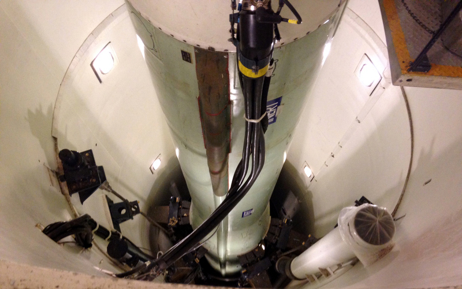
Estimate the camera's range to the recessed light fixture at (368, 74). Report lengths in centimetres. 319 centimetres.
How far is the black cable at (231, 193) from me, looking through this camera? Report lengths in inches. 83 inches, roughly.
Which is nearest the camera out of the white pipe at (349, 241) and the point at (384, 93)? The white pipe at (349, 241), it seems.
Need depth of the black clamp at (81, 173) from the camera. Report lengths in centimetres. 265 centimetres.
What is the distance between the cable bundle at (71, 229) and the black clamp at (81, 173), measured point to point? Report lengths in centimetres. Just about 48 centimetres.
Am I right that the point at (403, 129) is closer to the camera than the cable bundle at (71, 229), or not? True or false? False.
